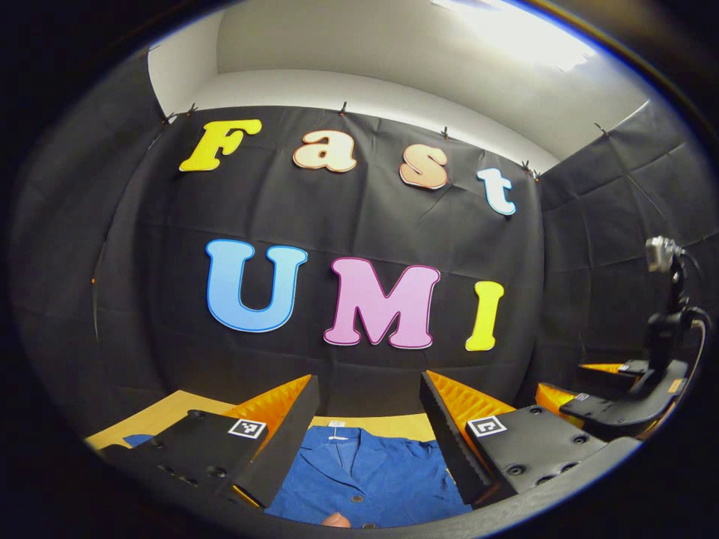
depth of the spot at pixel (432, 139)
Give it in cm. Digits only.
88.3
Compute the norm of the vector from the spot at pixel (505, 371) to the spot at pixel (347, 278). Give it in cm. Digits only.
78.7
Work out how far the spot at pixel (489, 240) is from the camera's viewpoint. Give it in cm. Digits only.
83.8
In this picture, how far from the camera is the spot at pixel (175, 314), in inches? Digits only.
25.7
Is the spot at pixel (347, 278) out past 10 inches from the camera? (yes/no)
yes
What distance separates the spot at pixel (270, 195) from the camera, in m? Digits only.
0.760
